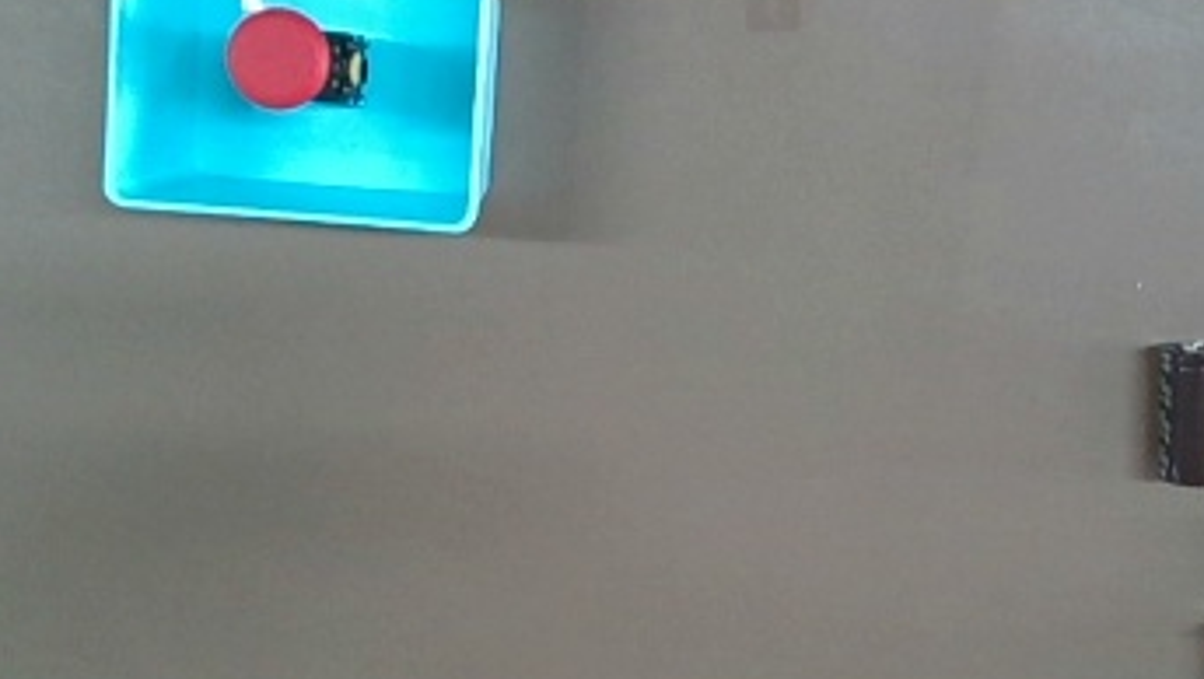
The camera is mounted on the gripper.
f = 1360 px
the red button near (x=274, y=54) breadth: 3.8 cm
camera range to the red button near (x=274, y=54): 50.8 cm
